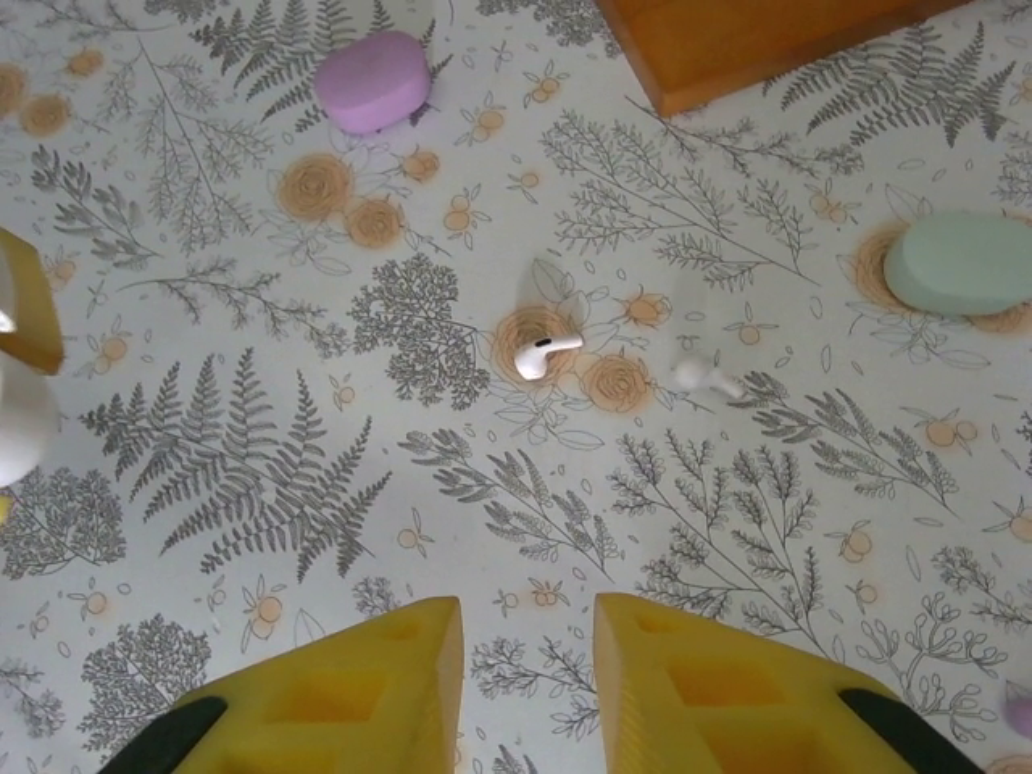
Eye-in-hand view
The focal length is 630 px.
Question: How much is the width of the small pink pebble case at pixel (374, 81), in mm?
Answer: My estimate is 56 mm.

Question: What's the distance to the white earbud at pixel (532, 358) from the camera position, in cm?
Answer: The camera is 28.2 cm from the white earbud at pixel (532, 358).

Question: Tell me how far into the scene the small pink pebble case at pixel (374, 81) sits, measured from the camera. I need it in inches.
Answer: Roughly 12.3 in from the viewpoint.

